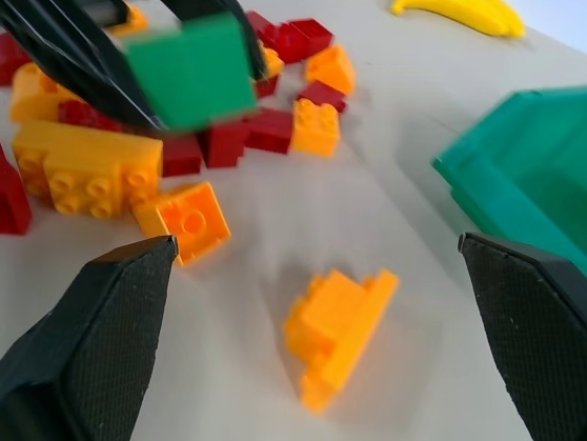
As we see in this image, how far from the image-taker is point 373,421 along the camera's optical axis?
17.3cm

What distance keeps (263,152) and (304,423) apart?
0.546 feet

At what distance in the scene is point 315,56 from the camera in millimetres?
357

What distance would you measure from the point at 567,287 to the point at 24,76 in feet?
0.89

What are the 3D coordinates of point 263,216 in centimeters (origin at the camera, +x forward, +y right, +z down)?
(23.7, -1.7, -0.2)

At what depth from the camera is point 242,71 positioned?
0.15 m

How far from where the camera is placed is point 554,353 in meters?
0.07

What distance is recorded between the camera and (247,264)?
0.21 metres

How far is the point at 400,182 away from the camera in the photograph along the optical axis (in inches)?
11.18

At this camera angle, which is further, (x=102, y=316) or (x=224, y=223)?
(x=224, y=223)

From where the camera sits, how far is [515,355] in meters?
0.08

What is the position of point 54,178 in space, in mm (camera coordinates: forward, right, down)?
(187, -107, -19)

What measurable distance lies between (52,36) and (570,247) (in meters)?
0.25

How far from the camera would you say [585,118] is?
30.4cm

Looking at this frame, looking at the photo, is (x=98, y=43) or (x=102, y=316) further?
(x=98, y=43)

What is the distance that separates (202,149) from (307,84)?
12.7 centimetres

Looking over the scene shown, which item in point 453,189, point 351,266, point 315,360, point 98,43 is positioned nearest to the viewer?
point 98,43

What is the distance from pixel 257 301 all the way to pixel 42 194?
0.387 feet

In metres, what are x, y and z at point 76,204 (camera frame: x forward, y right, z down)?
(0.201, -0.104, -0.008)

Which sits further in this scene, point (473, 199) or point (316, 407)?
point (473, 199)

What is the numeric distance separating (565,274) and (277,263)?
158 millimetres

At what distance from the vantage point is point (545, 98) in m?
0.26

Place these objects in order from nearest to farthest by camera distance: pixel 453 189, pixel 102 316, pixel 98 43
pixel 102 316 < pixel 98 43 < pixel 453 189
